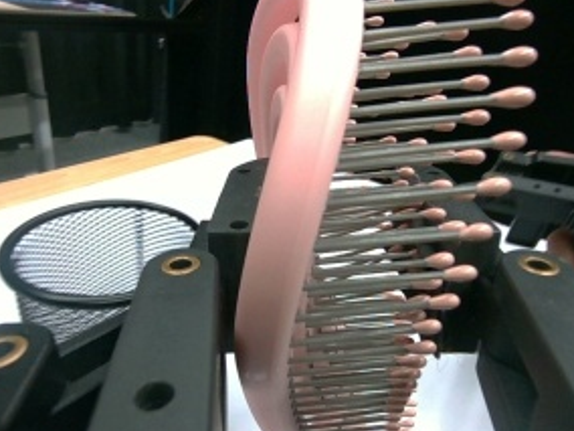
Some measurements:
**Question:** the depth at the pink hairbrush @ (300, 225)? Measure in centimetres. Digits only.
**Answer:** 6.7

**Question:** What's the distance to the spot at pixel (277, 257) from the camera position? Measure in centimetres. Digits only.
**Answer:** 6.9

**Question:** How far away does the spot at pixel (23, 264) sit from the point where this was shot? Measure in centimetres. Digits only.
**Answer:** 20.0

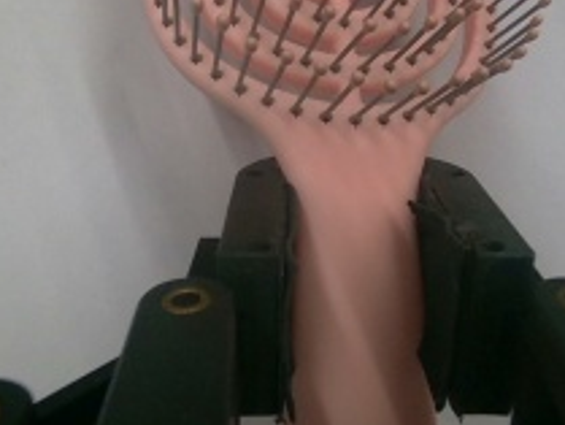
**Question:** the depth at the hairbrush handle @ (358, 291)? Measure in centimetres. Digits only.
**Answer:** 8.8

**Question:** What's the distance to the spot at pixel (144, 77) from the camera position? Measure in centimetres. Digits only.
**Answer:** 13.3

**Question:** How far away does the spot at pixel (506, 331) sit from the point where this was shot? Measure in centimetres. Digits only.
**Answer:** 7.5

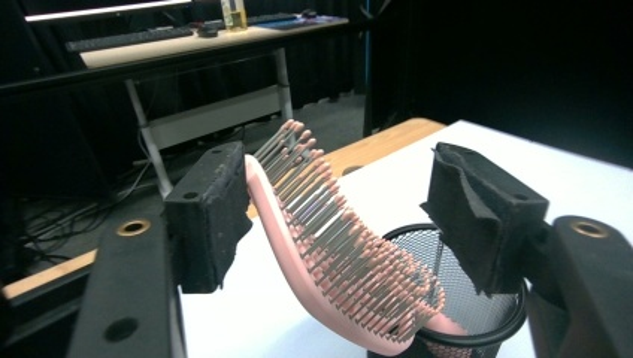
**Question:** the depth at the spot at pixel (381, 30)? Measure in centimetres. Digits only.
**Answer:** 132.0

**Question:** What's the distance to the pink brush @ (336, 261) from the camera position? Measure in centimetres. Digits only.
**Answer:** 9.6

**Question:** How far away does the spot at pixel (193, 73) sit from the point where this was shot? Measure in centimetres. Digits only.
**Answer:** 159.3

